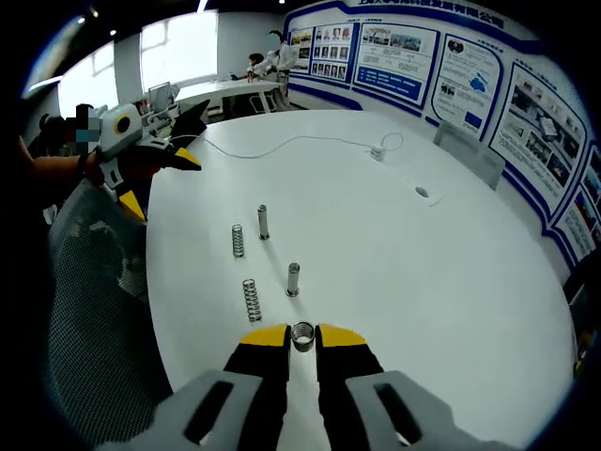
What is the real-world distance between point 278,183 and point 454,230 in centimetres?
40.2

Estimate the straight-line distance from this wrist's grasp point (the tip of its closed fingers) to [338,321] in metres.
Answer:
0.11

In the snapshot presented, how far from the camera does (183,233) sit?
28.1 centimetres

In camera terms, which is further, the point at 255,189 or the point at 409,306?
the point at 255,189

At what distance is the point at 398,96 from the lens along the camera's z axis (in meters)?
1.81

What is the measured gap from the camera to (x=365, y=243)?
304mm

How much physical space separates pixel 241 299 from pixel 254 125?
0.63 m

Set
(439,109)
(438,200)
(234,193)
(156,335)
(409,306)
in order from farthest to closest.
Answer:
(439,109)
(438,200)
(234,193)
(409,306)
(156,335)

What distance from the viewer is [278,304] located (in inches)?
8.91

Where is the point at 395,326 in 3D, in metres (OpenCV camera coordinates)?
(0.118, 0.122, 0.215)

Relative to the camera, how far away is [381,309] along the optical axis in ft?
0.76

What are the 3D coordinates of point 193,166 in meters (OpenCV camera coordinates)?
(-0.157, -0.092, 0.239)

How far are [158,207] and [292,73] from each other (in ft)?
15.01

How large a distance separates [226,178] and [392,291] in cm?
37.7

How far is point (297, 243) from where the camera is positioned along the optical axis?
0.954 ft

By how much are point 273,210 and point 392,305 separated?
0.24 metres

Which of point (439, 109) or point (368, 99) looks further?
point (368, 99)

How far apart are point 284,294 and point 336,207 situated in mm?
190

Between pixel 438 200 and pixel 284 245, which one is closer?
pixel 284 245

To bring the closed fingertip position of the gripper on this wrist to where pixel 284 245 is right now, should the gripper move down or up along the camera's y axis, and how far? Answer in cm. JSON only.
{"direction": "up", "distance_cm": 4.2}

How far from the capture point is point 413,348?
0.19 metres

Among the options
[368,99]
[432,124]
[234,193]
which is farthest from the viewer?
[368,99]

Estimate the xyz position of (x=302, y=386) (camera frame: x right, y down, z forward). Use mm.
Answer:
(-2, 164, 163)

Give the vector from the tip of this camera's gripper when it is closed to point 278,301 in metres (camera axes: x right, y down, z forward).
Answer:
(-0.036, 0.022, 0.104)

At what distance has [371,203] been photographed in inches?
14.77

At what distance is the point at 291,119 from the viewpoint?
27.46 inches

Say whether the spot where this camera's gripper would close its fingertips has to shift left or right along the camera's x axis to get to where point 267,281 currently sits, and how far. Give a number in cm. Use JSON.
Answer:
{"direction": "left", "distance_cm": 5.2}
